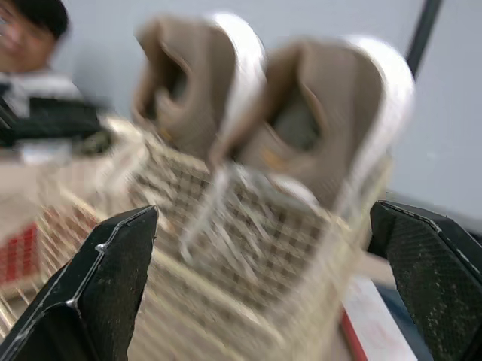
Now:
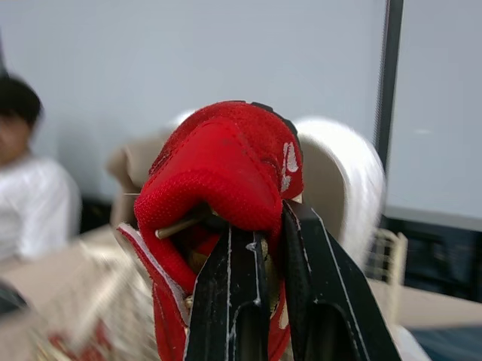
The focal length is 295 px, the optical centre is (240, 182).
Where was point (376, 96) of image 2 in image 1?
hidden
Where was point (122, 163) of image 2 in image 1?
[155, 30]
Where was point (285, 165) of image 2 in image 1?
moved
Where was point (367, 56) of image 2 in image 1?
[398, 36]
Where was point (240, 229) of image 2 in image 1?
on the gripper
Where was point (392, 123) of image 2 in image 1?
hidden
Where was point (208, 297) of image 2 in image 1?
on the gripper
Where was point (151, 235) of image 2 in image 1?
on the gripper
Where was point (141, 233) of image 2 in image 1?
on the gripper
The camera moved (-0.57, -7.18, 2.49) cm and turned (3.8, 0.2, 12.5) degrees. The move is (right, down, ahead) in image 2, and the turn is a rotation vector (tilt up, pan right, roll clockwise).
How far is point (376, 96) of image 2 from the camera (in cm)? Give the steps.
In image 1: hidden, so can't triangulate
Estimated depth: about 65.7 cm
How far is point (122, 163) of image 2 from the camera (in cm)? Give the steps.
In image 1: (155, 30)
Lens distortion: small
With the camera's turn undone = (155, 30) rotated by (-3.8, -0.2, -12.5) degrees = (128, 75)
Shift in y = 75 - 163 = -88 px
Pixels from centre = 75 - 182 = -107 px
Depth = (focal length * move down - pixels from centre * move ahead) / shift = (295 * (-7.18) - (-107) * 2.49) / (-88) = (-2118.1 - (-266.43)) / (-88) = -1851.67 / (-88) = 21.0 cm
